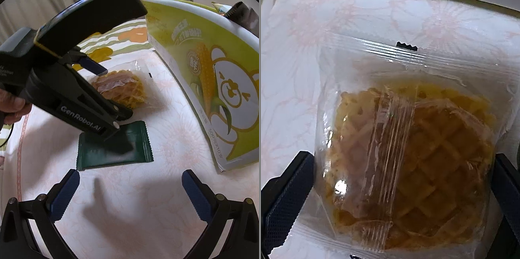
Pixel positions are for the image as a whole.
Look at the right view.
Can you tell me whether the spot at pixel 366,253 or the spot at pixel 289,54 is closer to the camera?
Answer: The spot at pixel 366,253
Distance of the spot at pixel 496,108 from the lens (centimetres)?
Answer: 11.4 centimetres
So how far away from us is the spot at pixel 350,237 in this picture (centimetres)?
Answer: 11.1 centimetres
